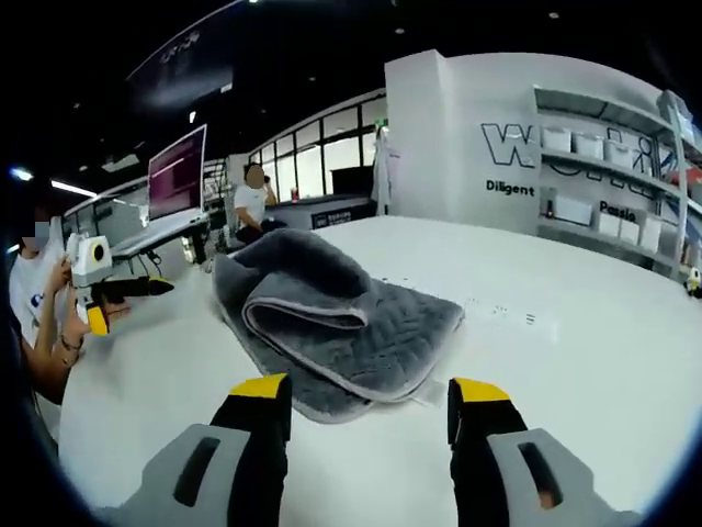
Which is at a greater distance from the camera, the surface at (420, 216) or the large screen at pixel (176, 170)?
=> surface at (420, 216)
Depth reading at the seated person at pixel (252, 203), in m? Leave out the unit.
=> 2.25
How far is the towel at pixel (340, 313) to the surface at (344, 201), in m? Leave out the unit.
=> 2.34
